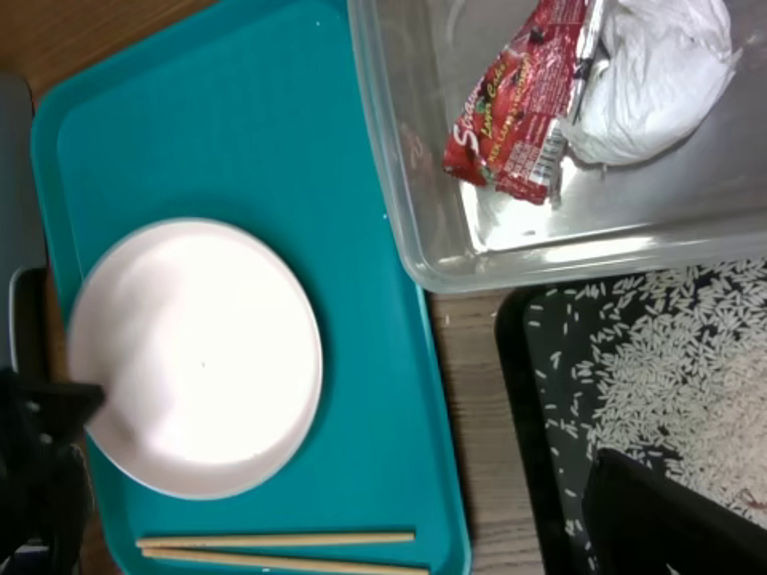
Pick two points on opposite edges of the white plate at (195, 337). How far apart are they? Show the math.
Actual size ≈ 20.7 cm
Edges: (155, 225), (238, 492)
Size in the image = √((238 - 155)² + (492 - 225)²) = 280 px
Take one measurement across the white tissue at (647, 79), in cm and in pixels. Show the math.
Actual size ≈ 4.6 cm
Edges: (608, 64), (713, 104)
Size in the image = √((713 - 608)² + (104 - 64)²) = 112 px
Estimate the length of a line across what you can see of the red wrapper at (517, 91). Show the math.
Actual size ≈ 4.5 cm
Edges: (480, 82), (569, 104)
Size in the image = √((569 - 480)² + (104 - 82)²) = 92 px
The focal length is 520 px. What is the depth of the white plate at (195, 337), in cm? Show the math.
Distance from the camera = focal length × actual size / size in the image = 520 × 20.7 / 280 = 38.4 cm
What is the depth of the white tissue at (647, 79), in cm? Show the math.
Distance from the camera = focal length × actual size / size in the image = 520 × 4.6 / 112 = 21.4 cm
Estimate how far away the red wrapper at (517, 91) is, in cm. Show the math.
Distance from the camera = focal length × actual size / size in the image = 520 × 4.5 / 92 = 25.4 cm
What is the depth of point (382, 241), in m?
0.326
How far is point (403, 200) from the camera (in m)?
0.216
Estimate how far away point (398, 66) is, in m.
0.247
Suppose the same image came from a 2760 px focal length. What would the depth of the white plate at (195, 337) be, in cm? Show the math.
Distance from the camera = focal length × actual size / size in the image = 2760 × 20.7 / 280 = 204.0 cm
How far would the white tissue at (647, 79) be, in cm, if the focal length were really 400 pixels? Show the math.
Distance from the camera = focal length × actual size / size in the image = 400 × 4.6 / 112 = 16.4 cm
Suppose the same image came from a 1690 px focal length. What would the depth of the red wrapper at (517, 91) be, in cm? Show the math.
Distance from the camera = focal length × actual size / size in the image = 1690 × 4.5 / 92 = 82.7 cm
